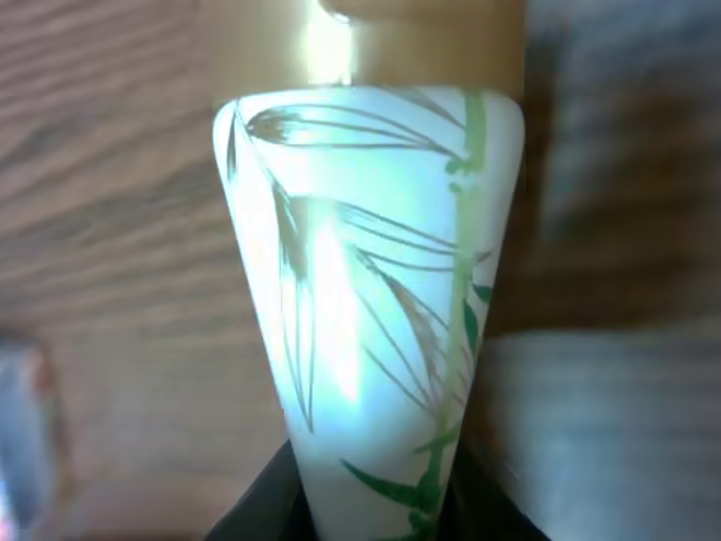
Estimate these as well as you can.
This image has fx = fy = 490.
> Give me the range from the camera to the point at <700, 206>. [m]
About 0.090 metres
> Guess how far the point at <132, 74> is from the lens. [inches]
About 5.1 inches
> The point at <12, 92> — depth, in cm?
About 14.9 centimetres
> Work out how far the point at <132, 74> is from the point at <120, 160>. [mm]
About 24 millimetres
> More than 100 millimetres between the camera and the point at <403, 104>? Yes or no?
No
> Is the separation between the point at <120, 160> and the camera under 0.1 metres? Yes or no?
No
